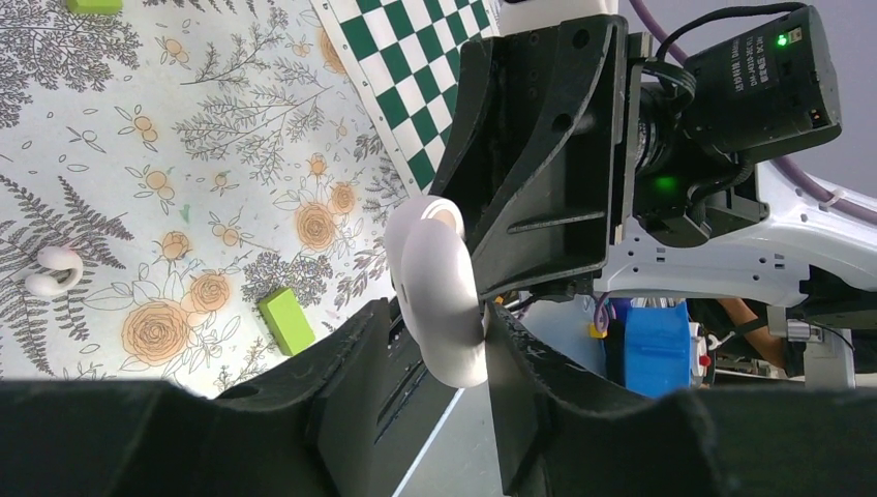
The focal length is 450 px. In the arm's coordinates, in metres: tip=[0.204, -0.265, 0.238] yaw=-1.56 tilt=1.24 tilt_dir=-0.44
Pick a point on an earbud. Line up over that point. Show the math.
Earbud: at (56, 258)
Spot straight below the gripper: (161, 312)
Gap right in the image ≈ -0.059 m
Gap up in the image ≈ 0.029 m
Image right, in the arm's axes = (cos(yaw), sin(yaw)) = (cos(-1.56), sin(-1.56)) = (0.011, -1.000)
Image up, in the arm's axes = (-sin(yaw), cos(yaw)) = (1.000, 0.011)
Move = gap right × image right + gap up × image up = -0.059 × (0.011, -1.000) + 0.029 × (1.000, 0.011) = (0.028, 0.059) m
Target = tip + move = (0.204, -0.265) + (0.028, 0.059) = (0.232, -0.206) m
Length of the move = √(0.028² + 0.059²) = 0.065 m
Lined up to begin with (within 0.02 m)? 0.065 ≥ 0.02, so no
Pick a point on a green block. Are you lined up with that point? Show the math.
Green block: at (281, 311)
Spot straight below the gripper: (161, 312)
Gap right in the image ≈ 0.080 m
Gap up in the image ≈ 0.003 m
Image right, in the arm's axes = (cos(yaw), sin(yaw)) = (cos(-1.56), sin(-1.56)) = (0.011, -1.000)
Image up, in the arm's axes = (-sin(yaw), cos(yaw)) = (1.000, 0.011)
Move = gap right × image right + gap up × image up = 0.080 × (0.011, -1.000) + 0.003 × (1.000, 0.011) = (0.004, -0.080) m
Target = tip + move = (0.204, -0.265) + (0.004, -0.080) = (0.208, -0.345) m
Length of the move = √(0.004² + (-0.080)²) = 0.080 m
Lined up (within 0.02 m)? 0.080 ≥ 0.02, so no
